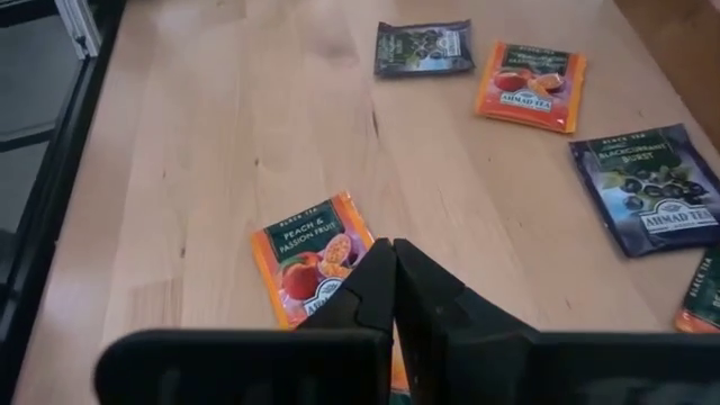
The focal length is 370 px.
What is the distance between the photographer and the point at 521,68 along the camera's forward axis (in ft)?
0.862

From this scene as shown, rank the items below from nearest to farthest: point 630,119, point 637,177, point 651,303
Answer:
point 651,303, point 637,177, point 630,119

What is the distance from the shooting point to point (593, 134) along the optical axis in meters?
0.230

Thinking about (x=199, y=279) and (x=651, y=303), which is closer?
(x=651, y=303)

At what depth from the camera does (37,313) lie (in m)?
0.223

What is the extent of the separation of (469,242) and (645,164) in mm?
111

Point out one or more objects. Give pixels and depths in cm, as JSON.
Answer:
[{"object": "peach sachet", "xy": [309, 253], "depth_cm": 20.7}]

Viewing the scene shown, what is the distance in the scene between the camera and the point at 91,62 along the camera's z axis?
1.158 ft

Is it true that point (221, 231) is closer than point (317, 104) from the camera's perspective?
Yes

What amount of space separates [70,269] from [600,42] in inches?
15.81

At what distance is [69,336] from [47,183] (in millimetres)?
130

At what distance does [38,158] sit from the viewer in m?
0.291

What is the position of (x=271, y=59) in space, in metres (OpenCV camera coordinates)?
(-0.075, -0.122, 0.318)

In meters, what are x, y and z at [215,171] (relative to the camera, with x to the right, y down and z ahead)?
(-0.101, -0.020, 0.258)

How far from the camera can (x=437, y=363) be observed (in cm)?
6.7

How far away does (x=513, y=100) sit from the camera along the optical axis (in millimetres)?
247

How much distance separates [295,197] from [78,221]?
0.513 ft

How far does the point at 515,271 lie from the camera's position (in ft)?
0.627
